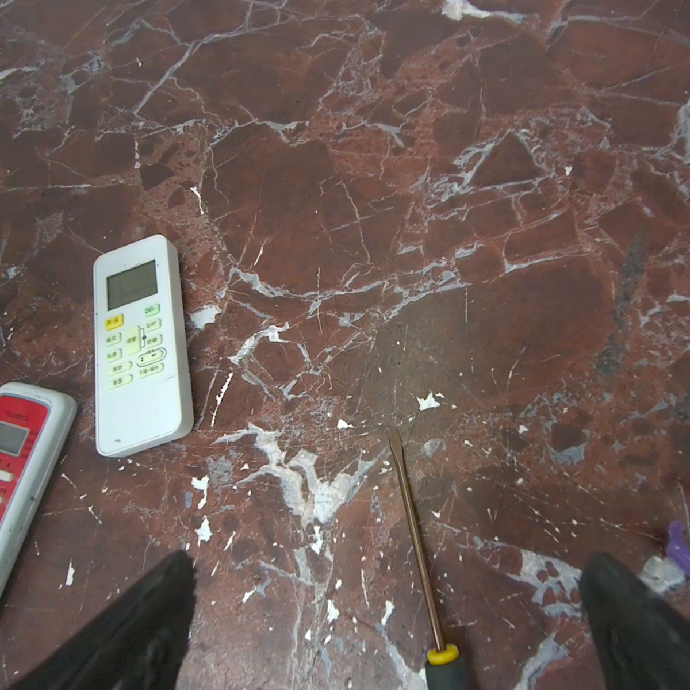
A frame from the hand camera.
Query: Seen from the camera, in which direction would pushing the black-and-yellow screwdriver at (416, 539) sideways never bring it nearer to the white remote at (140, 346): left or right?
Result: right
Query: Scanning this photo from top to bottom, which of the white remote at (140, 346) or the black-and-yellow screwdriver at (416, 539) do you reach last?
Result: the black-and-yellow screwdriver
Query: Using screen coordinates where y increases downward, is the dy needed to move a cursor from the white remote at (140, 346) to the black-and-yellow screwdriver at (416, 539) negative or positive?
Result: positive
Query: If this image were shown on a transparent display and viewed from its front, is the white remote at (140, 346) to the left or right of the black-and-yellow screwdriver at (416, 539)?
Result: left
